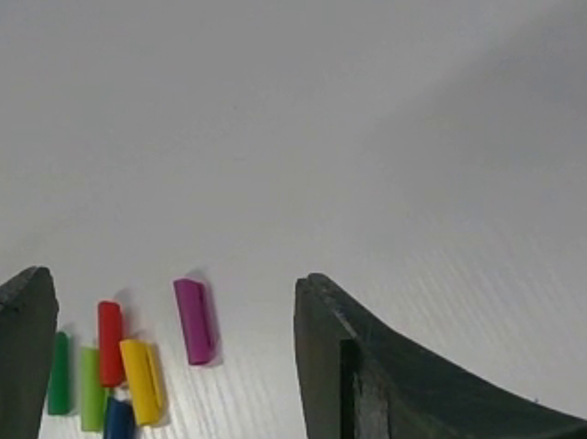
front-most of the spot at pixel (50, 329), the spot at pixel (416, 211)	the spot at pixel (50, 329)
Euclidean the spot at pixel (2, 375)–the spot at pixel (377, 74)	27 centimeters
closer to camera (the spot at pixel (2, 299) vs the spot at pixel (242, 48))	the spot at pixel (2, 299)
camera depth of the spot at pixel (377, 74)	35 centimeters
